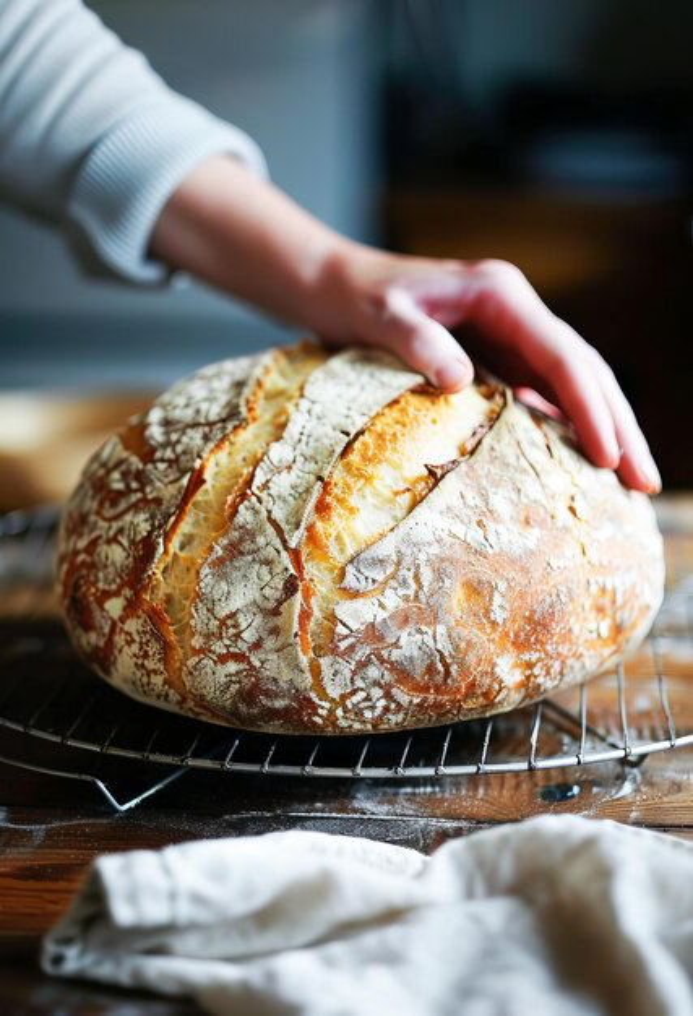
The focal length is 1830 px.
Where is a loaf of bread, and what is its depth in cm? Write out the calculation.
Position in the image: (351, 549)
Edges: (64, 539), (658, 559)
Apparent span = √((658 - 64)² + (559 - 539)²) = 594 px
True span ≈ 24.0 cm
Distance = focal length × true span / apparent span = 1830 × 24.0 / 594 = 73.9 cm
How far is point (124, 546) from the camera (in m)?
0.757
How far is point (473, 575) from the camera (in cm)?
72.3
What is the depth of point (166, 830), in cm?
71.0
